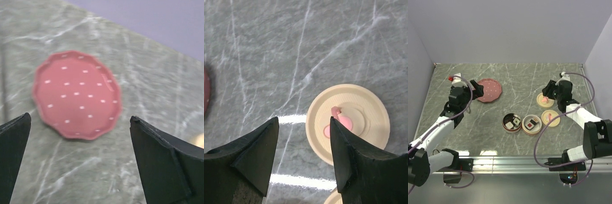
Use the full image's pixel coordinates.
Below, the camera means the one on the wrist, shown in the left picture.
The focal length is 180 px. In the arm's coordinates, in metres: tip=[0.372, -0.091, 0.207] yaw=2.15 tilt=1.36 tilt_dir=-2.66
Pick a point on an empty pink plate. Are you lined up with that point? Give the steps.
Empty pink plate: at (77, 94)
Spot straight below the gripper: (36, 151)
Gap right in the image ~ 0.064 m
Gap up in the image ~ 0.120 m
Image right, in the arm's axes = (cos(yaw), sin(yaw)) = (cos(2.15), sin(2.15)) = (-0.547, 0.837)
Image up, in the arm's axes = (-sin(yaw), cos(yaw)) = (-0.837, -0.547)
Move = gap right * image right + gap up * image up = 0.064 * (-0.547, 0.837) + 0.120 * (-0.837, -0.547) = (-0.135, -0.012) m
New position = tip + move = (0.372, -0.091) + (-0.135, -0.012) = (0.237, -0.103) m
Length of the move = sqrt((-0.135)**2 + (-0.012)**2) = 0.136 m
Lined up (within 0.02 m)? 0.136 >= 0.02, so no
